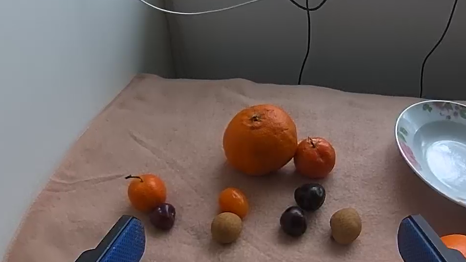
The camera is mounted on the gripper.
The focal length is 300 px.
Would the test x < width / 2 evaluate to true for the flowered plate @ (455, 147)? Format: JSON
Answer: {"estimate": "no"}
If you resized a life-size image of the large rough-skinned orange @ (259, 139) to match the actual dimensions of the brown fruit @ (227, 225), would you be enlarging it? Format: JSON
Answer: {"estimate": "no"}
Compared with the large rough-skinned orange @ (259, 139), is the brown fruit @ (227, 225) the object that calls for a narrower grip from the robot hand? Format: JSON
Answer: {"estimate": "yes"}
